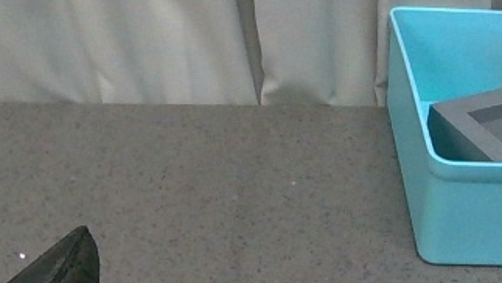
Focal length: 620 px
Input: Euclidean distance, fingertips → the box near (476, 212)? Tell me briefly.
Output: Estimated at 33.5 centimeters.
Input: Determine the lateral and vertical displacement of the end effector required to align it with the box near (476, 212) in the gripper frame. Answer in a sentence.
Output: Shift 11.4 centimeters right and 18.9 centimeters down.
